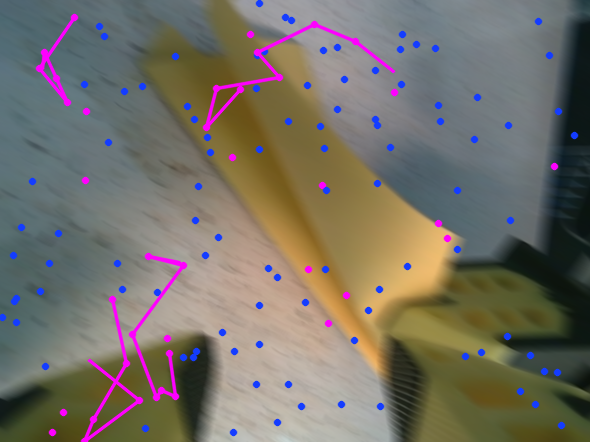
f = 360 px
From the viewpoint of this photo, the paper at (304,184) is 4.3 inches away.
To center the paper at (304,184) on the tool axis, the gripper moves 0.0 inches to the right and 1.3 inches up.
